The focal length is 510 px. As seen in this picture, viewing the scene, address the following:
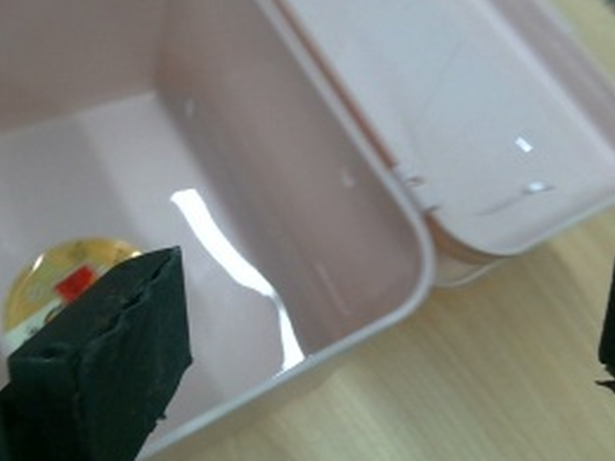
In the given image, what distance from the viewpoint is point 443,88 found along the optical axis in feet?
0.829

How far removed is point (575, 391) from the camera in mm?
284

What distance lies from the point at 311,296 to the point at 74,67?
0.605 feet

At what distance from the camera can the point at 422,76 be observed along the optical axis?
254 millimetres

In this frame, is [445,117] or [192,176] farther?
[192,176]

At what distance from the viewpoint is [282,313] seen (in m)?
0.279

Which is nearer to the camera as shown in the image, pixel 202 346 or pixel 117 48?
pixel 202 346

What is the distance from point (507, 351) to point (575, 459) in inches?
2.65

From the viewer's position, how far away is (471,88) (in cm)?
25.7

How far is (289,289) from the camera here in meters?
0.285

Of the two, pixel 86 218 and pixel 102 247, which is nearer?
pixel 102 247

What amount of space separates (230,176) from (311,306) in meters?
0.094

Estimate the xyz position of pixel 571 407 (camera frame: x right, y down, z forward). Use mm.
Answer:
(151, 102, 279)

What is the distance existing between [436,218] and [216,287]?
143 millimetres

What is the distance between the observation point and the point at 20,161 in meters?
0.298

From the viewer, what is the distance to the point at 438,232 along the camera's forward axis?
0.606 feet

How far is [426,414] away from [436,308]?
0.201 feet

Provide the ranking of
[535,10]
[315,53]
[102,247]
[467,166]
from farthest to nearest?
1. [535,10]
2. [102,247]
3. [467,166]
4. [315,53]

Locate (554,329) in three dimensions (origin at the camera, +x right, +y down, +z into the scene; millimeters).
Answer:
(151, 61, 301)

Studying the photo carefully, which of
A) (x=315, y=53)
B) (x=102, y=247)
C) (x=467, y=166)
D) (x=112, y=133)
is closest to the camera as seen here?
(x=315, y=53)

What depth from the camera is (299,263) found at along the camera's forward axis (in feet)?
0.938

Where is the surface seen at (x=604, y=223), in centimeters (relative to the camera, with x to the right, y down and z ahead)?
(20.9, -0.5, 34.5)

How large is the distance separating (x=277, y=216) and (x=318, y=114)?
0.341 feet
